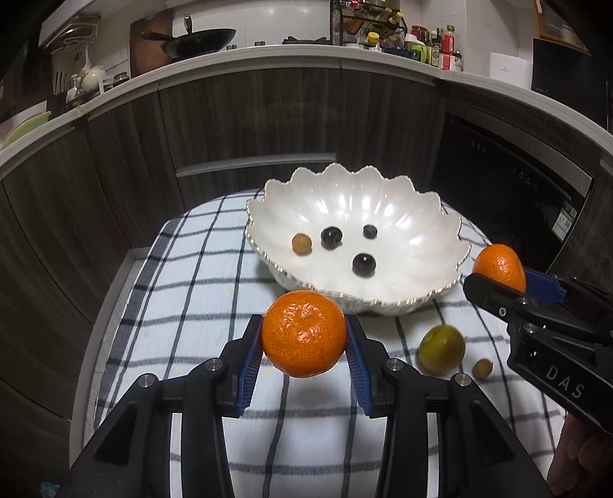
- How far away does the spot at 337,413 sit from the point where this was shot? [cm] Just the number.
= 17.1
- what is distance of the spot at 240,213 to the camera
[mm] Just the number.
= 383
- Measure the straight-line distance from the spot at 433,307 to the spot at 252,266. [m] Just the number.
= 0.232
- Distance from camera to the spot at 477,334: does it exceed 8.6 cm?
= Yep.
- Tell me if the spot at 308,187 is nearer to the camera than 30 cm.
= Nope.
